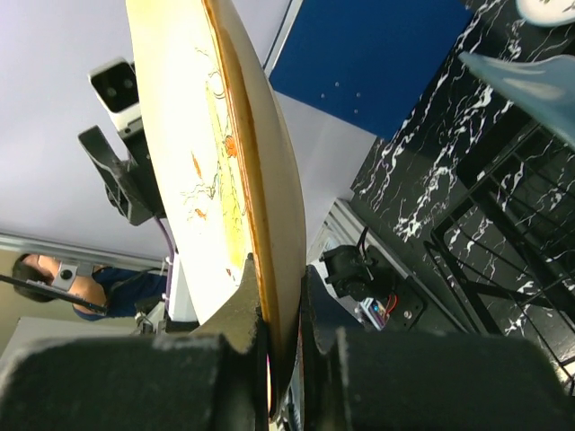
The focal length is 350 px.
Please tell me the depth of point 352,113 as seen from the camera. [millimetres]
732
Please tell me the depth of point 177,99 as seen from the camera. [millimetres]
188
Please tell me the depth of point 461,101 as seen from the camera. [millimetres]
641
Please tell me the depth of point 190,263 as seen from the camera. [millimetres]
245
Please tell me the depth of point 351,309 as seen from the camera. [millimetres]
767
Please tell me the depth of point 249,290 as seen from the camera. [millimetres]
105
